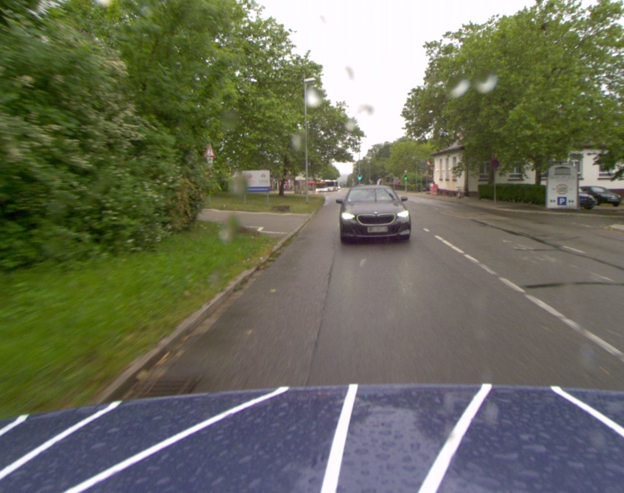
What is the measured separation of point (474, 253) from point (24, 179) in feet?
26.6

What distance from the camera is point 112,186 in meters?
7.27

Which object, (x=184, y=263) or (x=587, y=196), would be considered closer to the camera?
(x=184, y=263)

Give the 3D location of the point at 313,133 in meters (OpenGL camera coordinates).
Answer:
(0.35, 11.39, -38.75)

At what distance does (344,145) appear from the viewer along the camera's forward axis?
3790 cm

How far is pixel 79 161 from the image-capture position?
705cm

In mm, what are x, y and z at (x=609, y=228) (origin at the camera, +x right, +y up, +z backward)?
(10892, 604, -13350)

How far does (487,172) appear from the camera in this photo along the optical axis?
37.0 meters

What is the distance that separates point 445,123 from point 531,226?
1586 centimetres

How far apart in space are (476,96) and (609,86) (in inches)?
277

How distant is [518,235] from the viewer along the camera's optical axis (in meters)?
11.8

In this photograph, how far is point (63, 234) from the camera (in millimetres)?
6789

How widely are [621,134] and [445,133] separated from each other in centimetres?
1248

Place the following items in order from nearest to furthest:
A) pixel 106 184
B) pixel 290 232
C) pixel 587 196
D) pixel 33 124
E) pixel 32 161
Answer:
pixel 32 161
pixel 33 124
pixel 106 184
pixel 290 232
pixel 587 196

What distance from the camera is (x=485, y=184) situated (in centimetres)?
3101

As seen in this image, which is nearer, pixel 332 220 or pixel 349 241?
pixel 349 241

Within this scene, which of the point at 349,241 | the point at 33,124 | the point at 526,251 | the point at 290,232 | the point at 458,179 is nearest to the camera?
the point at 33,124

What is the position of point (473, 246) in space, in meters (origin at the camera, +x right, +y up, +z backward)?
(4.04, 0.01, -9.44)

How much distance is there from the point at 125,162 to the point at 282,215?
11890mm

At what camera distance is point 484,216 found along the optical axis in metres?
18.2

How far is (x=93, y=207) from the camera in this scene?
6.93 meters

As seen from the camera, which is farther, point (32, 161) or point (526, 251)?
point (526, 251)

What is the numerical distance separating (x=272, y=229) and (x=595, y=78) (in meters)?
19.0
